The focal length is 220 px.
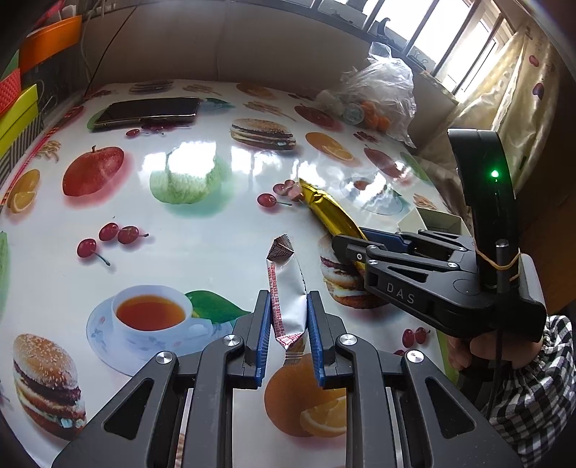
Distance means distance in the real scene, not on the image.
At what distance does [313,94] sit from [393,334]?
516 mm

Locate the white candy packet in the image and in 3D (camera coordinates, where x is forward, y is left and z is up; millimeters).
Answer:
(286, 288), at (116, 0, -25)

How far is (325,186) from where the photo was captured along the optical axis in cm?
25.3

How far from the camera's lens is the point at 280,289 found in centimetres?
11.6

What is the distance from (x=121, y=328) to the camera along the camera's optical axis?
0.362 feet

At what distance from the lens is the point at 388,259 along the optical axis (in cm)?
13.7

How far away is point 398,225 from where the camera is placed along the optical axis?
0.837ft

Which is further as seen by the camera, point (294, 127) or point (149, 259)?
point (294, 127)

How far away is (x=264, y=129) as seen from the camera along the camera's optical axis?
0.285 meters

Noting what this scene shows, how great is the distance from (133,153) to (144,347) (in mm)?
202

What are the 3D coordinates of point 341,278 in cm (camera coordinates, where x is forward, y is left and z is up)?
(18.9, -4.8, -3.2)

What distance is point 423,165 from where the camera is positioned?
580 millimetres

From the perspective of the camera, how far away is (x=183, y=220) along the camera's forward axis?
0.170 m

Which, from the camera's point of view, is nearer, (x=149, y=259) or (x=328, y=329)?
(x=328, y=329)

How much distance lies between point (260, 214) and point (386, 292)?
0.128 m

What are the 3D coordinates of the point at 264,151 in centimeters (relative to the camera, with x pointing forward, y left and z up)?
(25.5, 2.8, 11.1)

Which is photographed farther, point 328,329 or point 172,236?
point 172,236

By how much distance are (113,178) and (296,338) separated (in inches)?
8.69
